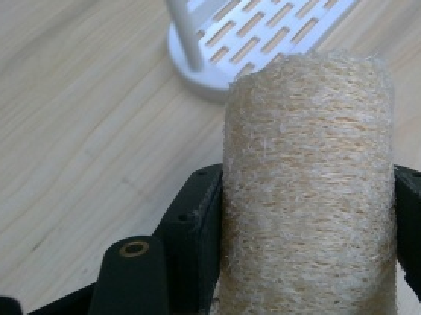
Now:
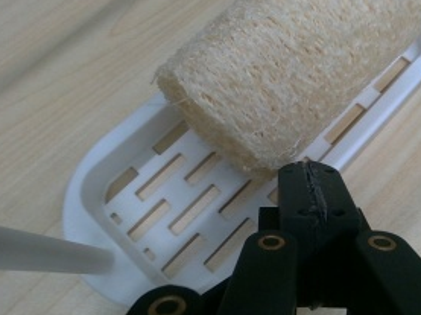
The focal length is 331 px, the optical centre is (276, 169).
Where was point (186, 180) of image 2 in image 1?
[236, 35]
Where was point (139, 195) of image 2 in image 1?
[207, 45]
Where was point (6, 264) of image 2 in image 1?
[177, 12]
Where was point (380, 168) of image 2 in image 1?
[361, 22]
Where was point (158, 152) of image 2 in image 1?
[216, 21]
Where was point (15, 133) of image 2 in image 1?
[118, 17]
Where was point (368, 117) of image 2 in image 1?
out of view
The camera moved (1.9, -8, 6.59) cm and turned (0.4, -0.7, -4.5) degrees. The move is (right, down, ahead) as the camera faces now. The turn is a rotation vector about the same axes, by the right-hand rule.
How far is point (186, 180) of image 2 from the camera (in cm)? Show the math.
Same point in image 1: (236, 35)
Lens distortion: small
With the camera's turn undone = (236, 35) rotated by (-0.4, 0.7, 4.5) degrees = (251, 35)
Parallax in y = 35 − 180 = -145 px
Pixels from centre = 35 − 169 = -134 px
Depth = (focal length × move down − pixels from centre × move ahead) ÷ parallax = (331 × (-8) − (-134) × 6.59) ÷ (-145) = (-2648 − (-883.06)) ÷ (-145) = -1764.94 ÷ (-145) = 12.2 cm
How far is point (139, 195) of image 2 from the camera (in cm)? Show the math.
Same point in image 1: (207, 45)
Lens distortion: small
With the camera's turn undone = (207, 45) rotated by (-0.4, 0.7, 4.5) degrees = (221, 43)
Parallax in y = 43 − 195 = -152 px
Pixels from centre = 43 − 169 = -126 px
Depth = (focal length × move down − pixels from centre × move ahead) ÷ parallax = (331 × (-8) − (-126) × 6.59) ÷ (-152) = (-2648 − (-830.34)) ÷ (-152) = -1817.66 ÷ (-152) = 12.0 cm
